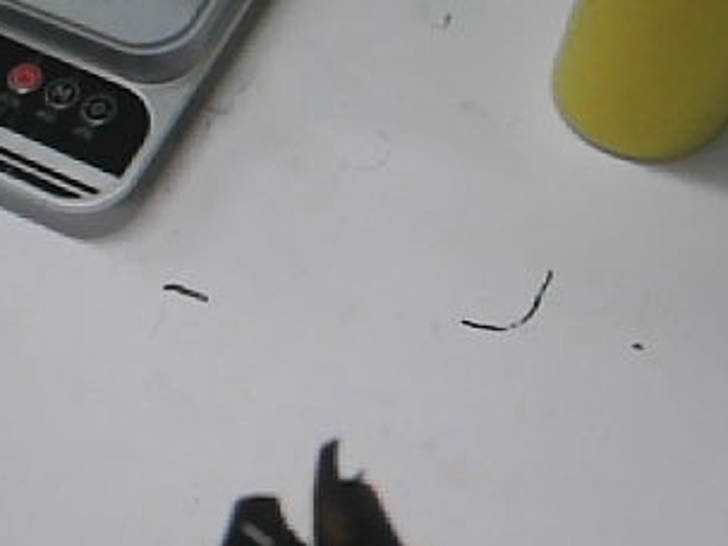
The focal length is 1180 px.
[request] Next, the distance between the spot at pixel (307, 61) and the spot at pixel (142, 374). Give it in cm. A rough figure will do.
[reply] Approx. 14 centimeters
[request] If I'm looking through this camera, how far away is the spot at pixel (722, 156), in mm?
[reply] Approx. 426 millimeters
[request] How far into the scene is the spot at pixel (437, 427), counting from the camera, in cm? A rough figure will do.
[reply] Approx. 37 centimeters
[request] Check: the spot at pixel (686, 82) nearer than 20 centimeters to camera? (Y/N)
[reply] N
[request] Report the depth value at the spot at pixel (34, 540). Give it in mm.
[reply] Approx. 346 millimeters
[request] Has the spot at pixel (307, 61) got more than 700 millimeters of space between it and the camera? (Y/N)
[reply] N
